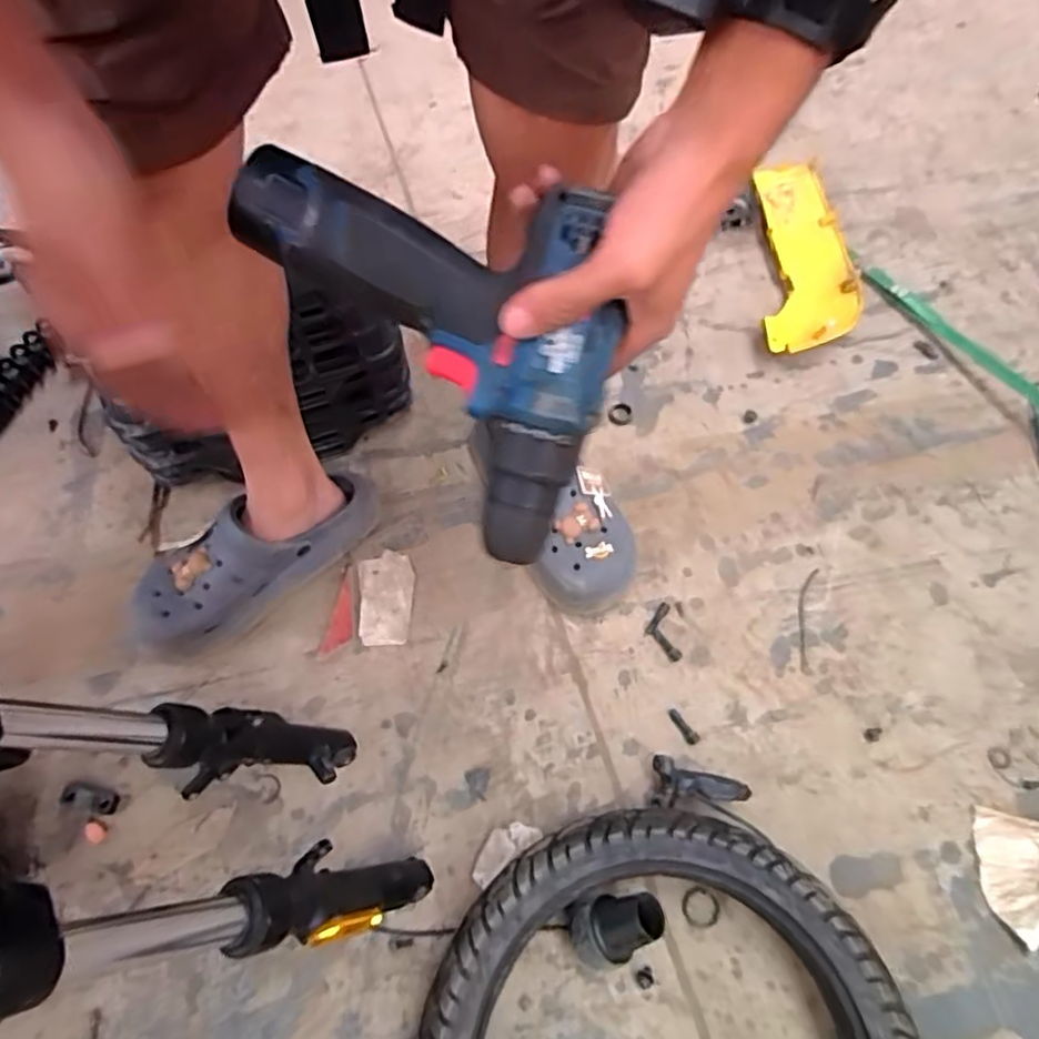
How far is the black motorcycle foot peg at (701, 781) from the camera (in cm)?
64.5
